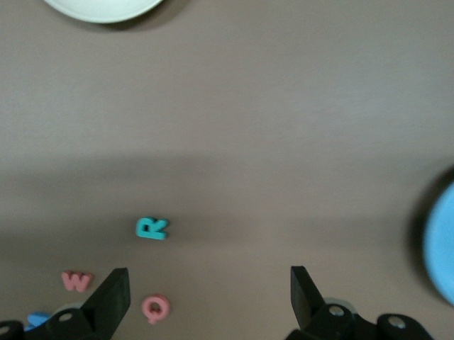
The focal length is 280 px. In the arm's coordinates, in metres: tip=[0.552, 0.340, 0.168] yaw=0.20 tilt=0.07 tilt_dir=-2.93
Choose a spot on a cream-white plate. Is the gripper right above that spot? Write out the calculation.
Cream-white plate: at (92, 10)
Going straight down, the gripper lands at: (228, 203)
Error right in the image ≈ -0.148 m
Error up in the image ≈ 0.224 m
Image right, in the arm's axes = (cos(yaw), sin(yaw)) = (cos(0.20), sin(0.20)) = (0.980, 0.199)
Image up, in the arm's axes = (-sin(yaw), cos(yaw)) = (-0.199, 0.980)
Move = error right × image right + error up × image up = -0.148 × (0.980, 0.199) + 0.224 × (-0.199, 0.980) = (-0.190, 0.190) m
Goal = tip + move = (0.552, 0.340) + (-0.190, 0.190) = (0.362, 0.530) m
Distance to move = √((-0.190)² + 0.190²) = 0.269 m
Lined up (within 0.02 m)? 0.269 ≥ 0.02, so no
